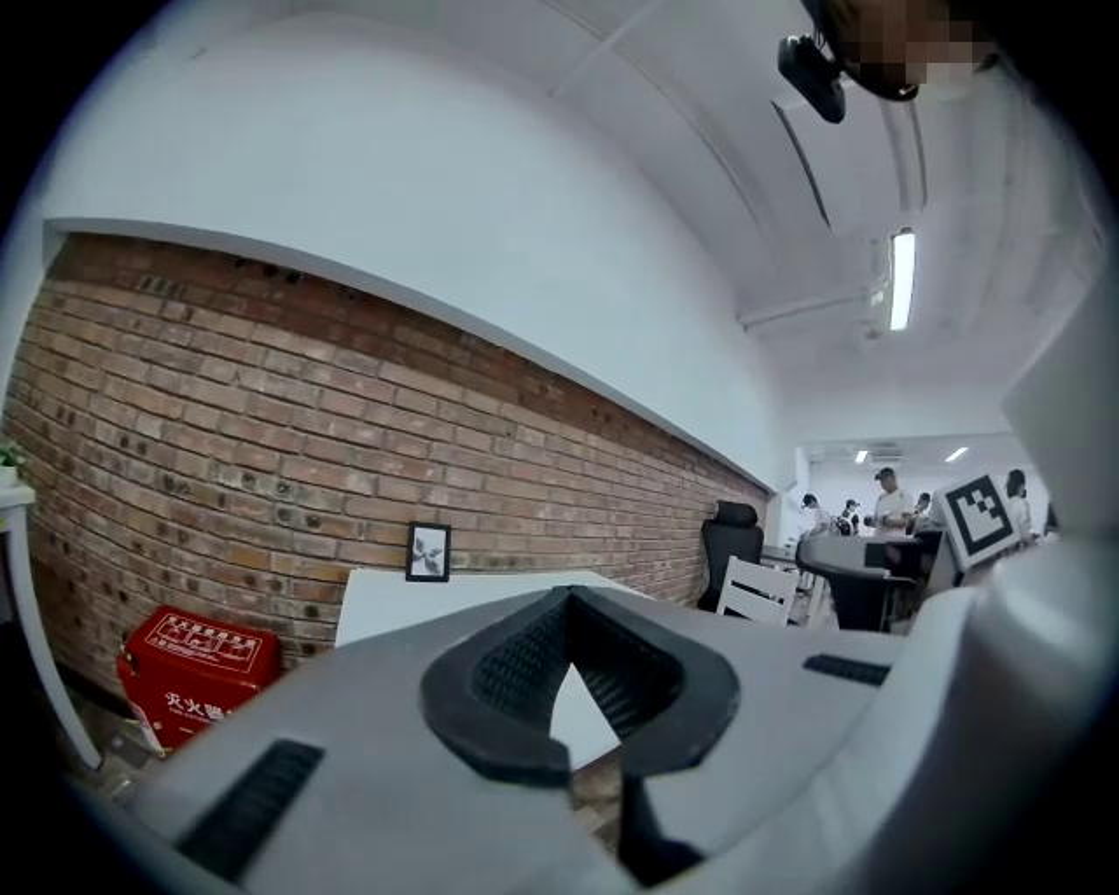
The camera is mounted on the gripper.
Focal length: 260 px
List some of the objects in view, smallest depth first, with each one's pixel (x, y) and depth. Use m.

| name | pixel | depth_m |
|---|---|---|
| black picture frame | [430, 561] | 0.604 |
| white chair | [771, 591] | 0.807 |
| black office chair | [735, 532] | 1.529 |

